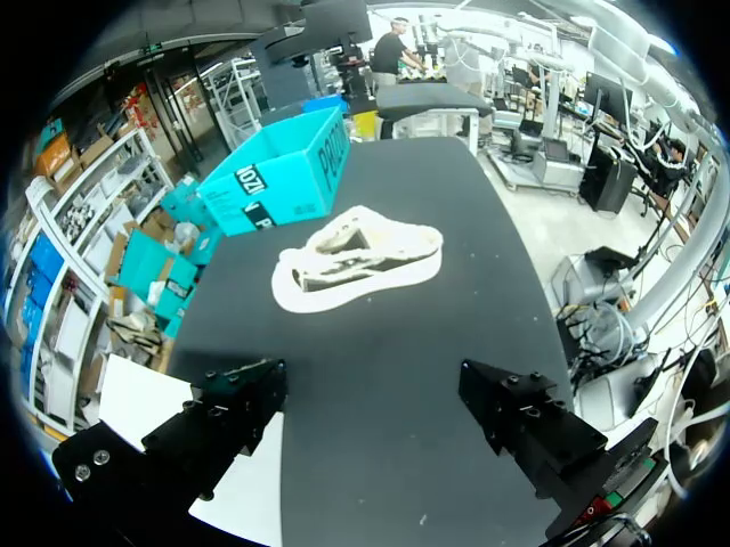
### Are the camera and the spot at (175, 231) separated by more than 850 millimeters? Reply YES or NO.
YES

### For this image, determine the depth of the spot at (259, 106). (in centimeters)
256.5 centimeters

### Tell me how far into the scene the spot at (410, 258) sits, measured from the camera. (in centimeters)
34.4 centimeters

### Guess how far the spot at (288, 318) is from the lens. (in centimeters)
35.8 centimeters

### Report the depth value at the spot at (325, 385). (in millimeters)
287 millimeters

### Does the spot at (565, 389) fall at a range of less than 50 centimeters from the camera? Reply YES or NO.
YES

